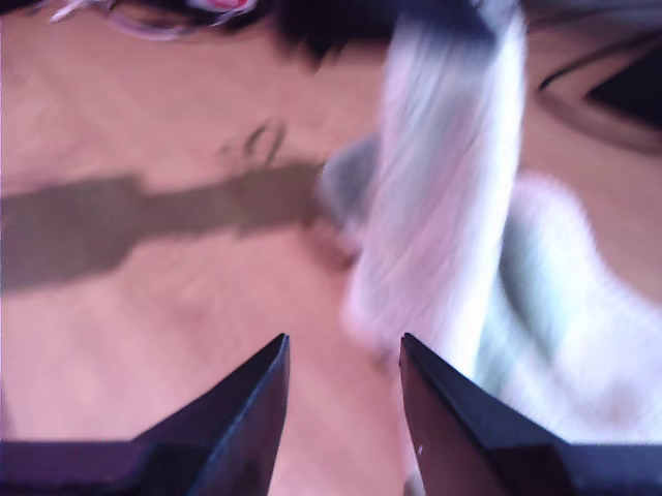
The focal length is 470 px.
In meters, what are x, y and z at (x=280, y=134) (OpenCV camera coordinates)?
(-0.049, -0.099, 0.401)

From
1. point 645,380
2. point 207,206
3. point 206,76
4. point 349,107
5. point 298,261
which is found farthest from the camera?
point 206,76

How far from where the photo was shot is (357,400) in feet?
0.764

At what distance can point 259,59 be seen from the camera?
0.496 meters

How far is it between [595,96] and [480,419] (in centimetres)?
37.8

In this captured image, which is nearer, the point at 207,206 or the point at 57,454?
the point at 57,454

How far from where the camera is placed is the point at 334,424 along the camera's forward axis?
228 millimetres

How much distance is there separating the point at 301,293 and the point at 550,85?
29.6cm

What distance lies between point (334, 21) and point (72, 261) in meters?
0.261

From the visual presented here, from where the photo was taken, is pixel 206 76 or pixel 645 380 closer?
pixel 645 380

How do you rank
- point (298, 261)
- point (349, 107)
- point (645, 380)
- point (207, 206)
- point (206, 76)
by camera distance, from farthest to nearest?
1. point (206, 76)
2. point (349, 107)
3. point (207, 206)
4. point (298, 261)
5. point (645, 380)

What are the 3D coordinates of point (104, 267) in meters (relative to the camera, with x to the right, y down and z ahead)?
(-0.156, 0.011, 0.315)

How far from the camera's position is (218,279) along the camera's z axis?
11.74 inches

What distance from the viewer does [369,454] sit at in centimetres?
21.6

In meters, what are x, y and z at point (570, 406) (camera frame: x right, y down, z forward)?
(0.110, 0.074, 0.223)

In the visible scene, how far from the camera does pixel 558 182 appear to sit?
1.073ft

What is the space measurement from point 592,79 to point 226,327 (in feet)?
1.220

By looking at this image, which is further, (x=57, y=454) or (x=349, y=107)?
(x=349, y=107)

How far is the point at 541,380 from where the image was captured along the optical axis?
23.3 centimetres

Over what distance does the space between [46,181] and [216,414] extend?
1.252 ft

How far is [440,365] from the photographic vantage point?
10.9cm

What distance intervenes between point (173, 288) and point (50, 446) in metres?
0.250

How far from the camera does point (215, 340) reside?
26.8 cm
